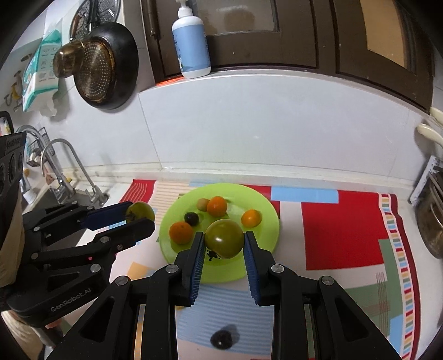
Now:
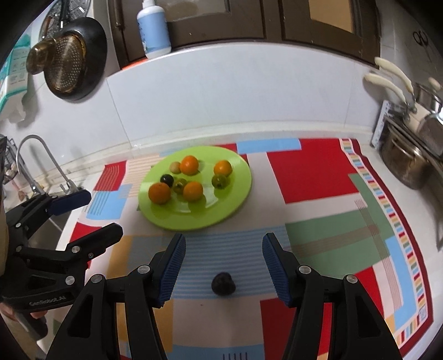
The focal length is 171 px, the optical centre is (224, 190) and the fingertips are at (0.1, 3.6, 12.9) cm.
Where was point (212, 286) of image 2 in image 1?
[211, 339]
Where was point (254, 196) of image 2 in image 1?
[277, 254]
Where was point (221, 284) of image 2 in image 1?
[220, 338]
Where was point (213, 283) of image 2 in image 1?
[213, 337]
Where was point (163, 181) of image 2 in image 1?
[187, 219]
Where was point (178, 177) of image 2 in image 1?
[204, 215]
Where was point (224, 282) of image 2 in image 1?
[224, 337]
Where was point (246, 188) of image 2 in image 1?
[270, 245]
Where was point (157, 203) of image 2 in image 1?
[177, 243]
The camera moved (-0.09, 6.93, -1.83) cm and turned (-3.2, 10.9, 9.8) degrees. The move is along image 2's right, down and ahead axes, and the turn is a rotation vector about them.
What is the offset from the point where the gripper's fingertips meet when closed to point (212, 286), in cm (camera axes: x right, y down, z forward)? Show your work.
Match in image 1: (211, 339)
Lens distortion: too large to triangulate
Depth ≈ 18.1 cm
Right of the camera ≈ -1.4 cm
Down from the camera ≈ 11.5 cm
Offset = (right, down, depth) − fingertips = (-1.4, 11.5, 18.1) − (0.1, 3.6, 12.9) = (-1.5, 7.9, 5.2) cm
Is that point where the fingertips would close? no
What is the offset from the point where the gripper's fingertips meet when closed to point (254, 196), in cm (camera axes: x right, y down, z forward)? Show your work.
Match in image 1: (277, 254)
Lens distortion: too large to triangulate
Depth ≈ 29.4 cm
Right of the camera ≈ 5.3 cm
Down from the camera ≈ 1.1 cm
Offset = (right, down, depth) − fingertips = (5.3, 1.1, 29.4) − (0.1, 3.6, 12.9) = (5.2, -2.5, 16.5) cm
Is that point where the fingertips would close? no
